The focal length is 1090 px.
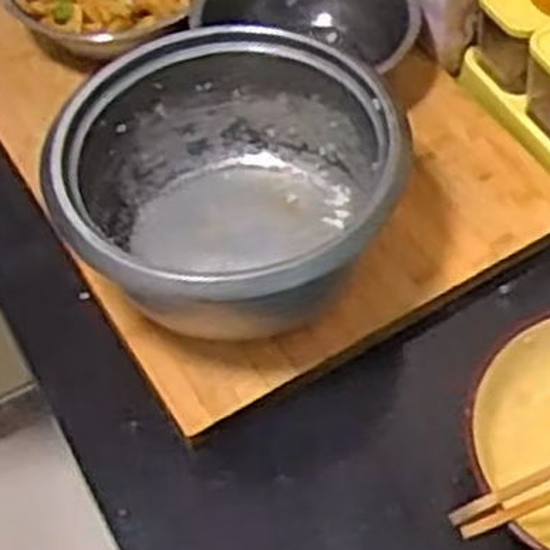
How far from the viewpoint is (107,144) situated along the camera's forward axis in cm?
76.9

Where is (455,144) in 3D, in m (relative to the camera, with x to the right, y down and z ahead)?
(0.138, -0.100, 0.828)

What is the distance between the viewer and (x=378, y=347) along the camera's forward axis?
75.4 centimetres

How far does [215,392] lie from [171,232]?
147 millimetres

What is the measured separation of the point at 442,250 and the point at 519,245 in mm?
61

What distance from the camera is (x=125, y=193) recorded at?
0.799 meters

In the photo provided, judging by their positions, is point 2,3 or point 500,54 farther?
point 2,3

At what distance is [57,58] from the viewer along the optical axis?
905 mm

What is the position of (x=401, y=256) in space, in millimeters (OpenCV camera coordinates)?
(89, -13, 764)

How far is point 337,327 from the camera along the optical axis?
748 mm

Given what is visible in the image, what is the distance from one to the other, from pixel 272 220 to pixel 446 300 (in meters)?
0.138

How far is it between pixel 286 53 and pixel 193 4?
0.163 metres

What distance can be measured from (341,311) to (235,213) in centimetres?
11.2

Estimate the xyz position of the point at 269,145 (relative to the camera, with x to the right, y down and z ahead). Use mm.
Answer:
(-4, -97, 822)

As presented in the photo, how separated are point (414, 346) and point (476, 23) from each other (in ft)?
0.886

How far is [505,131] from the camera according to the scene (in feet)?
2.741

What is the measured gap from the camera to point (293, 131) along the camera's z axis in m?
0.808

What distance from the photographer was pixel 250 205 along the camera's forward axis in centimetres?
80.6

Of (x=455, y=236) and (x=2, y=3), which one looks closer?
(x=455, y=236)

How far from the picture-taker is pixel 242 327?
29.09 inches
